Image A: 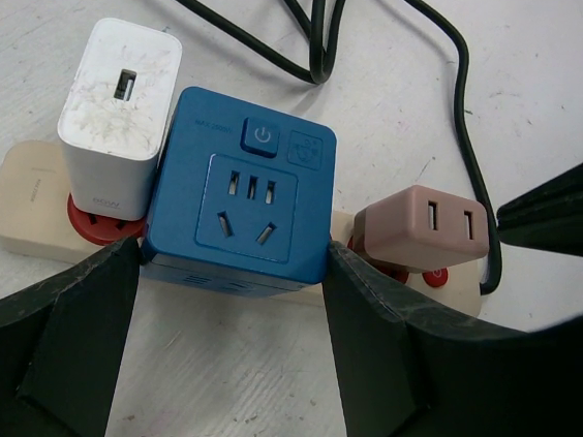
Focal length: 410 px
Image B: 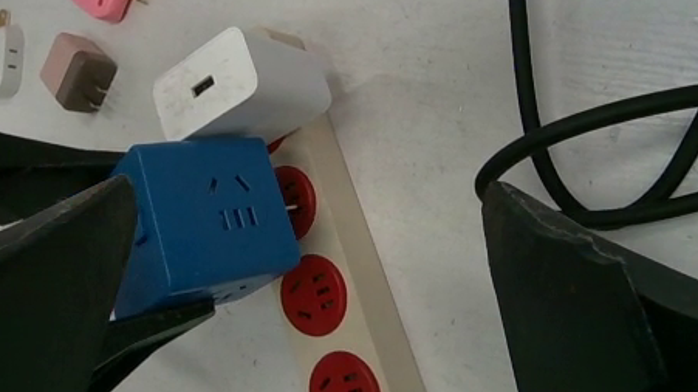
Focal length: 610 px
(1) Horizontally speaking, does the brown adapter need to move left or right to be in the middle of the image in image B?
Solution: Right.
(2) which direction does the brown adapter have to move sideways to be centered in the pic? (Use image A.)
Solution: Left.
